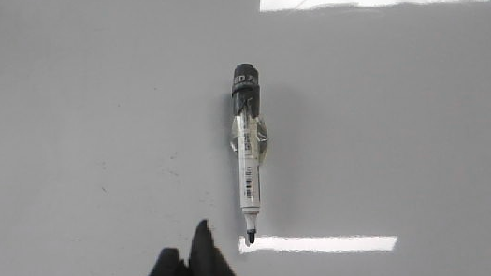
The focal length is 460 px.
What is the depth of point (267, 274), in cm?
34.4
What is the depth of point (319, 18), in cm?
38.6
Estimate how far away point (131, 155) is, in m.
0.37
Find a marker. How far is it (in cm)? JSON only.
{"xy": [248, 154], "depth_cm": 34.4}
